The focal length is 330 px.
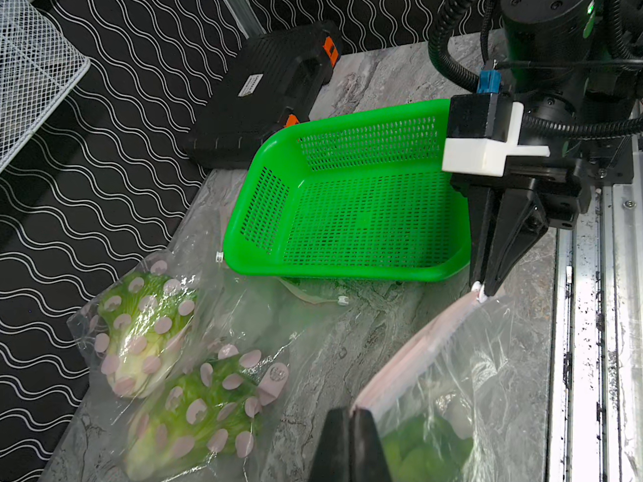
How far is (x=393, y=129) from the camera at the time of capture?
1.686 feet

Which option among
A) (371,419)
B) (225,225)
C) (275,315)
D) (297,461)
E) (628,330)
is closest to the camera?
(371,419)

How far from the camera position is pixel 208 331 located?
0.584m

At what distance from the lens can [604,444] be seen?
29.5cm

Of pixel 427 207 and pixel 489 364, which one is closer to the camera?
pixel 489 364

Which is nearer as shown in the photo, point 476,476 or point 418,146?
point 476,476

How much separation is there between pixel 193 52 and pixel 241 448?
0.780 m

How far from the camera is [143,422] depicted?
44.1 cm

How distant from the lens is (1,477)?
1.917 feet

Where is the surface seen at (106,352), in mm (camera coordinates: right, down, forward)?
(-316, 157, 531)

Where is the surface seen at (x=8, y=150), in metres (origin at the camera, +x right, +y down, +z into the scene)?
(-0.381, -0.104, 0.449)

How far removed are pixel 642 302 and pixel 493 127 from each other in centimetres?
31.4

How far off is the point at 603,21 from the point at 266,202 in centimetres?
48.6

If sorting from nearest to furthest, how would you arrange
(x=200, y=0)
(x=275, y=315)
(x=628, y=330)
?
(x=628, y=330) → (x=275, y=315) → (x=200, y=0)

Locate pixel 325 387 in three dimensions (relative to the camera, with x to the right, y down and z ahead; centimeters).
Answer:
(0.9, 18.5, 44.9)

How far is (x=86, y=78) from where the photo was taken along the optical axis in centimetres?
64.3

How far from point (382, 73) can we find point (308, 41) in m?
0.191

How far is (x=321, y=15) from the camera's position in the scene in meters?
0.816

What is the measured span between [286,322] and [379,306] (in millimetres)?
150

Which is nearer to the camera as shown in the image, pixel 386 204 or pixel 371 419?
pixel 371 419

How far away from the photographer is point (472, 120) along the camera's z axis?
19.3cm

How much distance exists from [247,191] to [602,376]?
20.66 inches

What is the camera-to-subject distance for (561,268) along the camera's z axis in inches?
15.06
